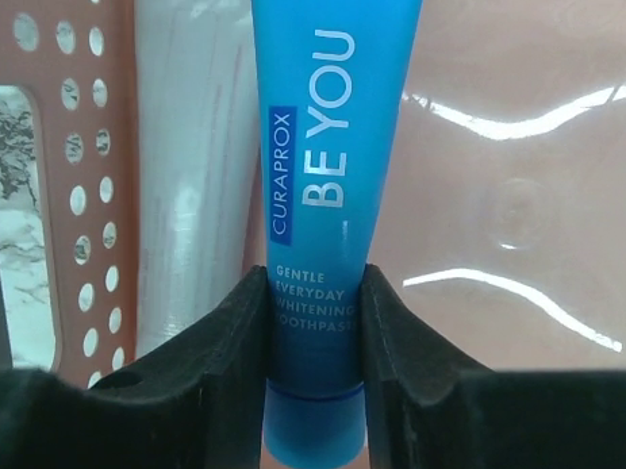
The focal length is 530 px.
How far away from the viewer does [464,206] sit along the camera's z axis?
18.0 cm

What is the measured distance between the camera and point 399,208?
18.2 centimetres

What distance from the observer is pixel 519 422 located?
0.104 feet

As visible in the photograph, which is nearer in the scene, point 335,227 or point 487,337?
point 335,227

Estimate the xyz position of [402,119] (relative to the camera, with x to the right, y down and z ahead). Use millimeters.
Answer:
(30, -38, 174)

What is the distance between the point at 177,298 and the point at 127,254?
2.6 centimetres

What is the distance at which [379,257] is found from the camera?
7.39 inches

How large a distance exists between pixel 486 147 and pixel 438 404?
0.484 feet

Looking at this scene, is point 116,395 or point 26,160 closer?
point 116,395

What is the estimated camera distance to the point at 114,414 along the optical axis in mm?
45

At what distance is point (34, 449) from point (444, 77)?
0.16 meters

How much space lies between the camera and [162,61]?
6.29 inches

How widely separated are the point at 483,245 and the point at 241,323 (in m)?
0.11

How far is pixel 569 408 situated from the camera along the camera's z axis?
0.105 feet

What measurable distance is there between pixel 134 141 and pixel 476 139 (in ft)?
0.37

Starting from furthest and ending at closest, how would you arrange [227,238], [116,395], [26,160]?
[26,160] → [227,238] → [116,395]

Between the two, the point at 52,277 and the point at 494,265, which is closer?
the point at 52,277

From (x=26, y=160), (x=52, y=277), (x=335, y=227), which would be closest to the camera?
(x=335, y=227)

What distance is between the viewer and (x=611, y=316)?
188mm

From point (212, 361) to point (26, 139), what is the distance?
0.14 m

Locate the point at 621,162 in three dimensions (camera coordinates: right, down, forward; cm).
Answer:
(10.4, -2.4, 17.2)

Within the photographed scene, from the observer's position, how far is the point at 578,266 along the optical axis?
0.18 metres

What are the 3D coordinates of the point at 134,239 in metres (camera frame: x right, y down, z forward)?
(-0.061, 0.002, 0.185)
